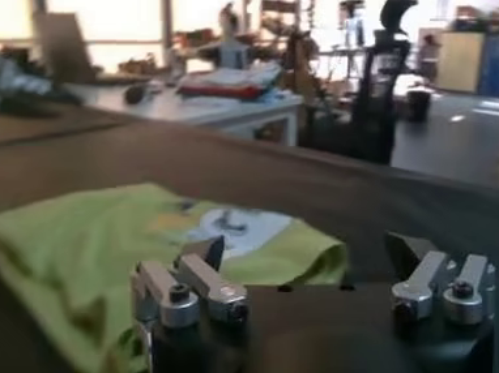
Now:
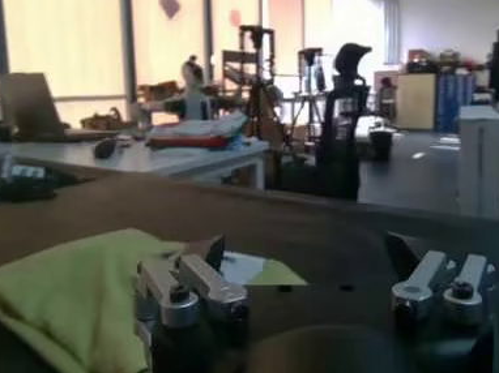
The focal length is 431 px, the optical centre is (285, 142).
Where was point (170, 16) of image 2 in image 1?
out of view
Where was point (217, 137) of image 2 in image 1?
[249, 88]
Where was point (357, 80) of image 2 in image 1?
[400, 35]
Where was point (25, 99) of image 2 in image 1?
[58, 40]
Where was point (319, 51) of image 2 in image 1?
[360, 3]
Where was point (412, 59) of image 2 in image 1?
[459, 16]
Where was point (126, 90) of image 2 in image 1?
[162, 36]
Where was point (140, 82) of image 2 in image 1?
[176, 28]
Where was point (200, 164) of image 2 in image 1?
[230, 116]
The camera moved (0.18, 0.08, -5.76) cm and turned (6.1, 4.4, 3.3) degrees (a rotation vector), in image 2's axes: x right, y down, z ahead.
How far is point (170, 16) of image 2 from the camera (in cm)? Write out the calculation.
In image 1: out of view, so can't triangulate
Depth: about 496.2 cm
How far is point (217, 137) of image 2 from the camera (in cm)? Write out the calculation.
In image 1: (249, 88)
Lens distortion: small
Without the rotation = (249, 88) rotated by (-6.1, -4.4, -3.3) degrees = (214, 137)
Disparity in x = 214 - 217 = -3 px, too small to triangulate
Depth: about 132.0 cm
